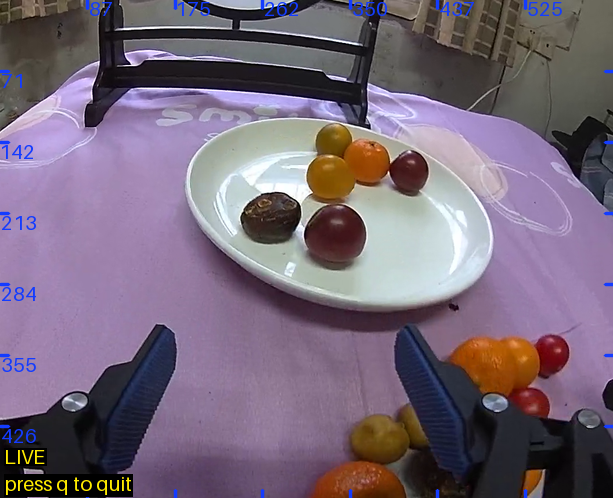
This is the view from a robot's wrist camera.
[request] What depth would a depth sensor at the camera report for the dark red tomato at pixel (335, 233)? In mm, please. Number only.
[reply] 228
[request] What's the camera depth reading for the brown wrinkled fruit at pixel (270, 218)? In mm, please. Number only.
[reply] 243
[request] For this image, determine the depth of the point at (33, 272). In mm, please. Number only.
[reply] 192
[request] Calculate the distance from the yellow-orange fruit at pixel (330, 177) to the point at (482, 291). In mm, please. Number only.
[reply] 157
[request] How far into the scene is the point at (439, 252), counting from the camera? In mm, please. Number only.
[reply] 281
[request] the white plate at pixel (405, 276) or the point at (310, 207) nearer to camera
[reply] white plate at pixel (405, 276)
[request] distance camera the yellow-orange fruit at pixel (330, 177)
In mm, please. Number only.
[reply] 286
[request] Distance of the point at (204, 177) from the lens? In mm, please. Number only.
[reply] 275
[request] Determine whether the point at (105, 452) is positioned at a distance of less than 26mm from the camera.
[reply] No
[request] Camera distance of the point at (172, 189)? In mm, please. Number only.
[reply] 286
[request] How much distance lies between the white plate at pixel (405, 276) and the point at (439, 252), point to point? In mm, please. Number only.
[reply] 49
